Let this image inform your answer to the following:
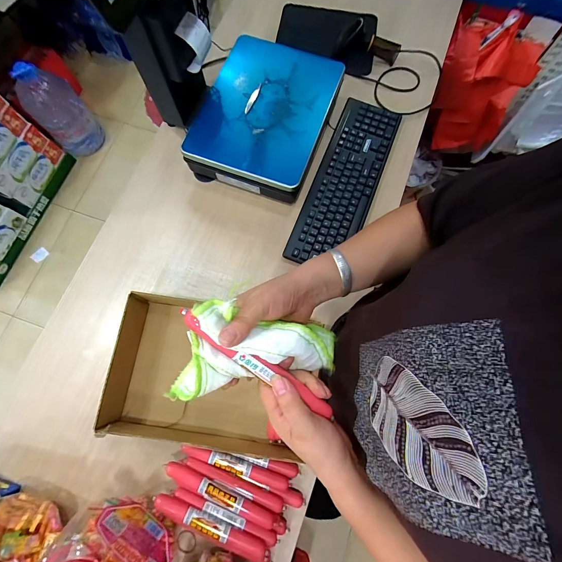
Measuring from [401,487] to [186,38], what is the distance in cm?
70.7

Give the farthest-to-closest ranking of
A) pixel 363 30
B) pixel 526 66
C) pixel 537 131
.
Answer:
1. pixel 537 131
2. pixel 526 66
3. pixel 363 30

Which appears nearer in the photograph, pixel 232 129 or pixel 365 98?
pixel 232 129

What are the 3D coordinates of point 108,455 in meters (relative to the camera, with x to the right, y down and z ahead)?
(-0.316, 0.321, 0.546)

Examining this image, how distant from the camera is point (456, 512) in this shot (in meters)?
0.191

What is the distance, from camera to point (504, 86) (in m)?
1.093

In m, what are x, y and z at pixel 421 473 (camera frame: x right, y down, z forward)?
(0.101, 0.139, 0.212)

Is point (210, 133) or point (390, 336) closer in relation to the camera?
point (390, 336)

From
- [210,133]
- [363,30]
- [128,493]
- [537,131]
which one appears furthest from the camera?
[537,131]

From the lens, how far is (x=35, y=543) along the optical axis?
45.9 cm

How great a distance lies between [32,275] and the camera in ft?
5.068

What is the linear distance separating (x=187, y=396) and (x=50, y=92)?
179.8cm

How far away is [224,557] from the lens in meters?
0.478

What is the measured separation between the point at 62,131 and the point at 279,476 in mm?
1844

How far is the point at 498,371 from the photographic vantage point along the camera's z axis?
0.199m

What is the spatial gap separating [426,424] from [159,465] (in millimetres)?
510

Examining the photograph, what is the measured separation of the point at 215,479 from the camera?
19.48 inches

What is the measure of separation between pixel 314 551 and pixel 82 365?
1.350 metres

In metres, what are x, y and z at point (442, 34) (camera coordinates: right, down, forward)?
(0.559, -0.855, 1.023)

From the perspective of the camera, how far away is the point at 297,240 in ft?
2.046

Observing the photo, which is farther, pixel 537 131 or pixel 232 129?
pixel 537 131

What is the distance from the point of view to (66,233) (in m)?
1.594

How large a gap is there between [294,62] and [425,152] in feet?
3.201
